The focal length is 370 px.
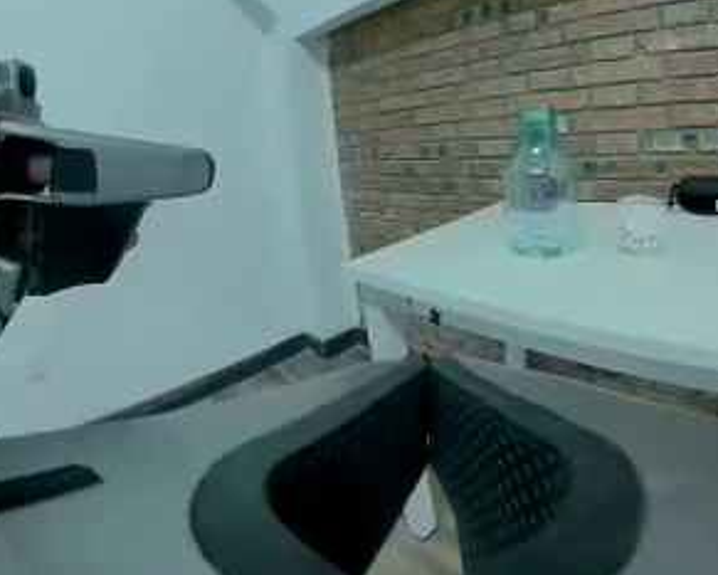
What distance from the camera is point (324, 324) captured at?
5.966ft

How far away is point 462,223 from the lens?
81.7 centimetres

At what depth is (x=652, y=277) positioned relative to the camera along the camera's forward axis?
1.361 feet

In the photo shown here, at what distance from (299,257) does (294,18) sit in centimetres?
102.8

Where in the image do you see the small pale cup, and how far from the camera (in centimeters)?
(640, 228), 43.5 centimeters

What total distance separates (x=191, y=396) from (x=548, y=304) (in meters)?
1.594

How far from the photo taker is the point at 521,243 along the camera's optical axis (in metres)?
0.561

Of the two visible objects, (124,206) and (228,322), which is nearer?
(124,206)

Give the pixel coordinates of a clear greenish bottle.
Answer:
(541, 188)

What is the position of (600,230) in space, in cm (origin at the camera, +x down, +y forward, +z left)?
(-8.7, 61.1, -45.4)

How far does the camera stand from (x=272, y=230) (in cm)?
167.7

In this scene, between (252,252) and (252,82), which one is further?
(252,252)

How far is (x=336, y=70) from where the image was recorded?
4.579 ft

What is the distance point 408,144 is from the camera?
123.3 centimetres

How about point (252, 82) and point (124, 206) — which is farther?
point (252, 82)

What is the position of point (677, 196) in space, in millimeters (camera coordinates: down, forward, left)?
(-152, 589, -656)

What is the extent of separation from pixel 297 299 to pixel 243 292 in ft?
0.871

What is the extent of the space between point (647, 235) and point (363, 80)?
120.6 centimetres

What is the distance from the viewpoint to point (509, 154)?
0.950 metres
